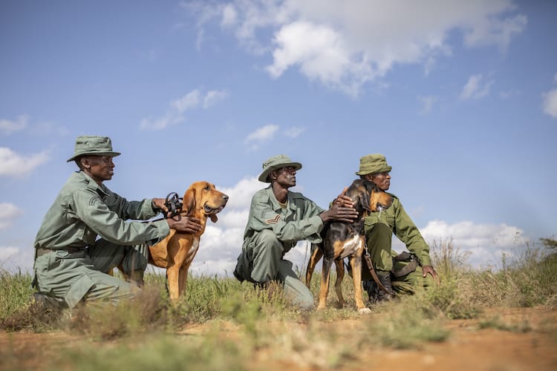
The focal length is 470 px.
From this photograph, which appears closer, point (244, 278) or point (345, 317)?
point (345, 317)

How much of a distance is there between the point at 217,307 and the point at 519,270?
20.8 feet

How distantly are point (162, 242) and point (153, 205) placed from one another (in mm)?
938

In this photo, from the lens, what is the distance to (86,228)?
6.06 m

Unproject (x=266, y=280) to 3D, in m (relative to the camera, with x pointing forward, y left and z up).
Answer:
(6.96, 0.18, -1.40)

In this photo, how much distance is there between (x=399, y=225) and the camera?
7824 millimetres

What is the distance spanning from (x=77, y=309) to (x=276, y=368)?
3328 mm

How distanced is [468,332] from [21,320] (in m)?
5.31

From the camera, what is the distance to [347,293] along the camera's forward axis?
9273mm

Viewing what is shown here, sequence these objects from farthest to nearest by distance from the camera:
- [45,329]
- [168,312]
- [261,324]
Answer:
[45,329], [168,312], [261,324]

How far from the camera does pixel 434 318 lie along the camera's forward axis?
16.5 feet

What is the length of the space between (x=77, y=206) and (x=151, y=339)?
2787 millimetres

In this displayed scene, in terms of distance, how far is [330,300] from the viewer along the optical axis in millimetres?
8641

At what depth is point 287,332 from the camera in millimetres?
3959

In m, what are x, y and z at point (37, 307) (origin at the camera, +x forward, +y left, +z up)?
(6.12, 3.13, -1.59)

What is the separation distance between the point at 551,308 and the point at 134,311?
18.6ft

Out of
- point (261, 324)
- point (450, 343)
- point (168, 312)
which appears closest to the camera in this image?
point (450, 343)

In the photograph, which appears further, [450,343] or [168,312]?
[168,312]

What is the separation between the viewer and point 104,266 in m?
6.30

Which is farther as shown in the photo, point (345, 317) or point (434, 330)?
point (345, 317)

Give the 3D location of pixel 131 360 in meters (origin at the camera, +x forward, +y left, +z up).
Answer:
(2.73, 0.85, -1.01)

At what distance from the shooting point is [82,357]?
2.96 metres

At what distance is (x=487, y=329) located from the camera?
4.18m
